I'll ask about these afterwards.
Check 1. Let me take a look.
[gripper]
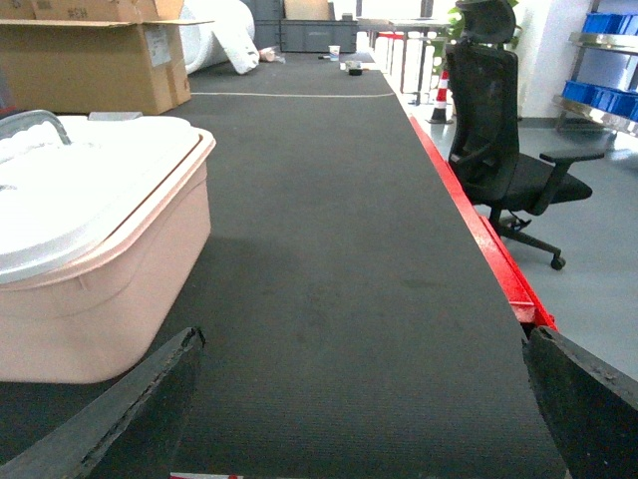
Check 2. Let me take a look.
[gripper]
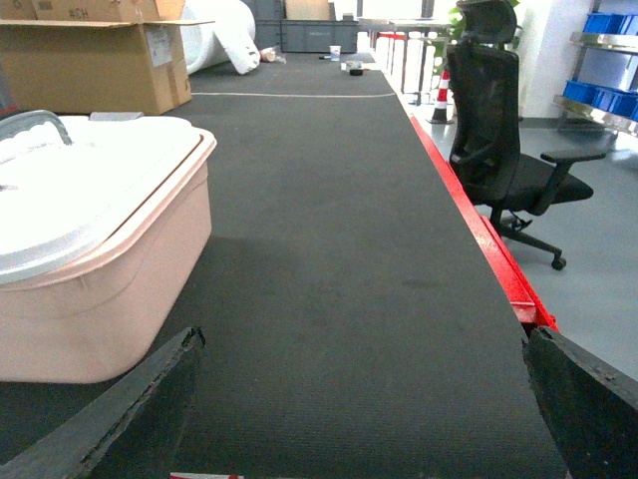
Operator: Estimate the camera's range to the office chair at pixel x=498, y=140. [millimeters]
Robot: 1540 millimetres
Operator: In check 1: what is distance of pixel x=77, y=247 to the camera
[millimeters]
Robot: 262 millimetres
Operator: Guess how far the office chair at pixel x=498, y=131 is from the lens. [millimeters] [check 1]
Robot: 1525 millimetres
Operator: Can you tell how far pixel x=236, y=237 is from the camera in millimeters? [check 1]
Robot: 583 millimetres
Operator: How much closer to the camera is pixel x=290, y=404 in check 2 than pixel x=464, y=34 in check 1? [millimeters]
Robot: 1219 millimetres
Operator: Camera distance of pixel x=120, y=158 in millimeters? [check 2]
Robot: 382 millimetres
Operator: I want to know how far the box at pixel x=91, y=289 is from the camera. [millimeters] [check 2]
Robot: 284 millimetres
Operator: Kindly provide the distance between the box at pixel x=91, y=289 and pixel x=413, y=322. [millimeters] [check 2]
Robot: 300 millimetres
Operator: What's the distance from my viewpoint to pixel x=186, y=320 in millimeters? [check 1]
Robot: 425 millimetres
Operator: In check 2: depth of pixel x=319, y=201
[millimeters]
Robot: 694 millimetres
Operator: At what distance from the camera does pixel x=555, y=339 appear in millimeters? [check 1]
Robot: 88 millimetres
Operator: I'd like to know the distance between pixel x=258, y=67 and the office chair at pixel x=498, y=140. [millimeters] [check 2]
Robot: 1321 millimetres
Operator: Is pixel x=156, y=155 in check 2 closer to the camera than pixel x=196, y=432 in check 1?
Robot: No
